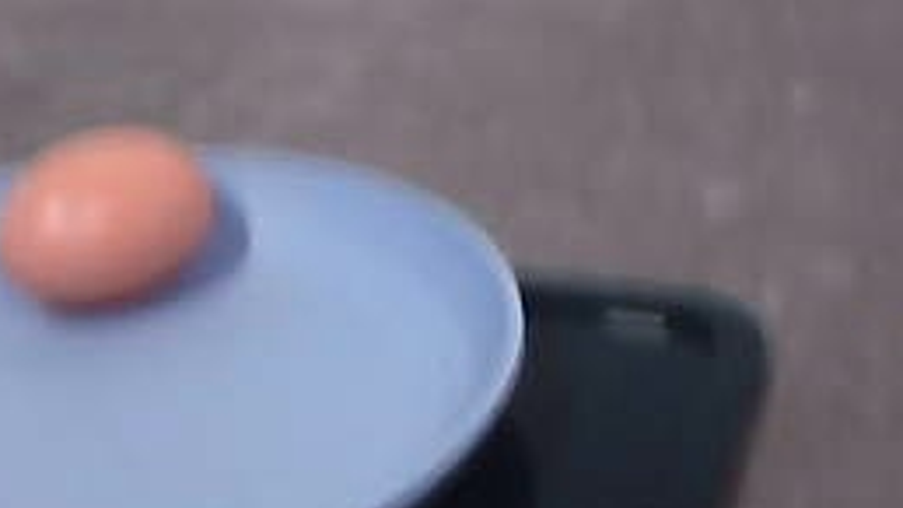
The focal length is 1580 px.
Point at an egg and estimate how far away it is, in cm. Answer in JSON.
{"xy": [106, 208], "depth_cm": 40.0}
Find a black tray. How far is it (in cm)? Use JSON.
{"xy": [635, 397], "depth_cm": 38.5}
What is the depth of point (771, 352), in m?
0.410
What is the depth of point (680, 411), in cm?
37.8
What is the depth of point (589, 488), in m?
0.352
